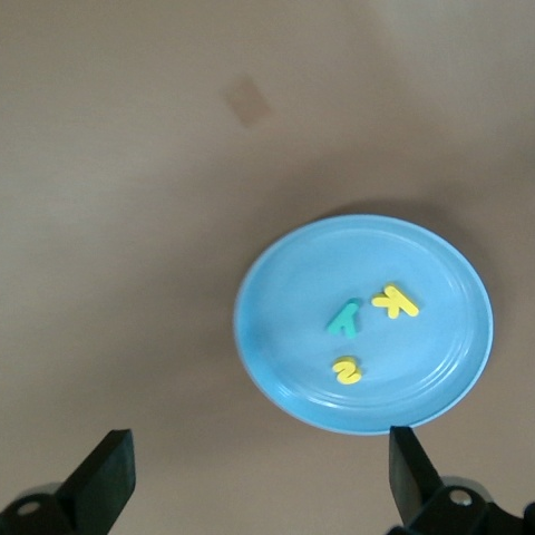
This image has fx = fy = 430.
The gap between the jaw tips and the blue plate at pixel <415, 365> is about 9 inches.
